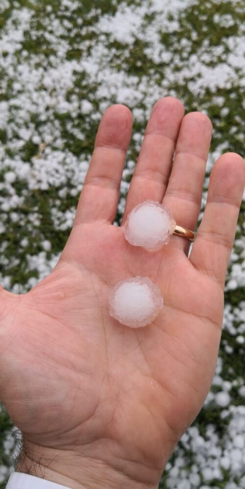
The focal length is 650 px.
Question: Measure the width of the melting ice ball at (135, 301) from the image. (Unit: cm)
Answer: 3.0 cm.

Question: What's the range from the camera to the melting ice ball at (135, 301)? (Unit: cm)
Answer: 37.1 cm.

